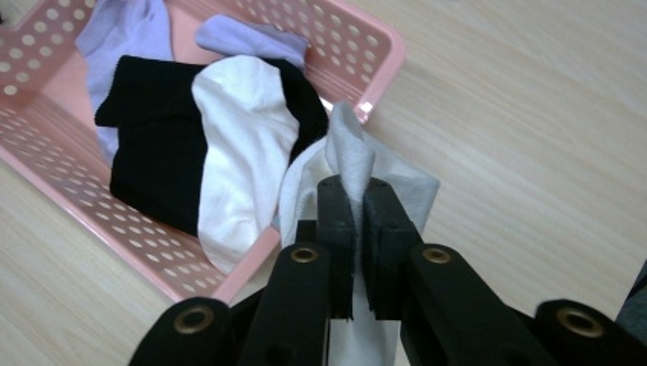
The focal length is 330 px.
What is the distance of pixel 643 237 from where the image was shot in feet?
0.834

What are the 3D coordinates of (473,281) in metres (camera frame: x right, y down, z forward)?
(0.029, 0.019, 0.063)

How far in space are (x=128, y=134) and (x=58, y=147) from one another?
0.227ft

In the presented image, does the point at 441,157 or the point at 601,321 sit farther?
the point at 441,157

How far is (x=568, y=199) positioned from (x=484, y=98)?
0.346ft

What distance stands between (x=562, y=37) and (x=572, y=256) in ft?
0.628

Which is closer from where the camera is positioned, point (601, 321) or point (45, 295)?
point (601, 321)

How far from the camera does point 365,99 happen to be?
202 mm

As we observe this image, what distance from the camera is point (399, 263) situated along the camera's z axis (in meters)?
0.078

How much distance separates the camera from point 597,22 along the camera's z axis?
29.3 centimetres

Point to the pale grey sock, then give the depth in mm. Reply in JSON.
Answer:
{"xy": [347, 156], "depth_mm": 113}

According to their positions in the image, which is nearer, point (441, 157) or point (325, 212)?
point (325, 212)

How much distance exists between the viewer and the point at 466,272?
6.5 cm

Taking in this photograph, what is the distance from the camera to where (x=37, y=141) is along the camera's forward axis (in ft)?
0.860

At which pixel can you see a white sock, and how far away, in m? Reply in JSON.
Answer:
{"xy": [243, 144], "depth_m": 0.234}

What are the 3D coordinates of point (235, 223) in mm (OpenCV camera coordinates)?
(-69, 32, 261)

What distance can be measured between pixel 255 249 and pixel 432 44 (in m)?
0.240

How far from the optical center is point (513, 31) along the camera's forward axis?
297mm

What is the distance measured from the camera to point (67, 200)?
0.202 metres
